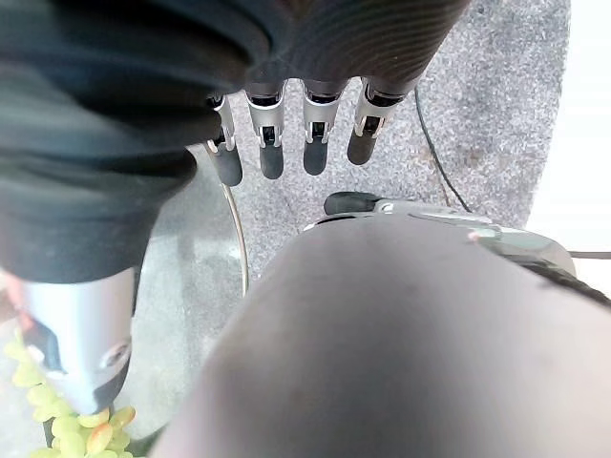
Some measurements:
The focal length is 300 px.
3D dist the surface at (513,385) to the surface at (534,121) - 678 mm
depth at the surface at (568,48) - 537 mm
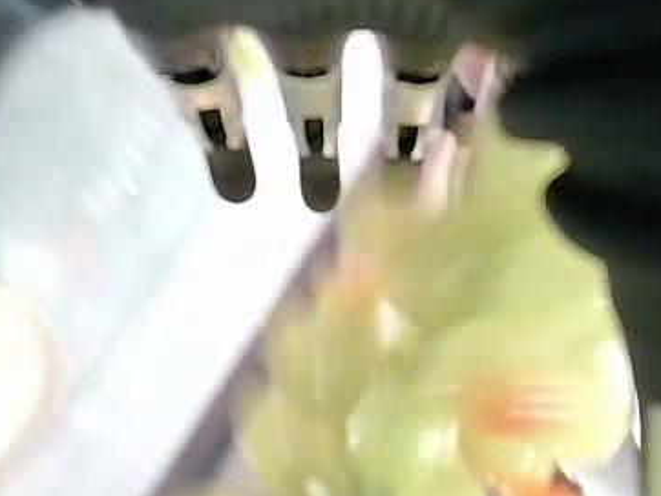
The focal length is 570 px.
3D dist the surface at (512,261) to the surface at (271,478) - 75 mm
depth at the surface at (512,261) - 112 mm
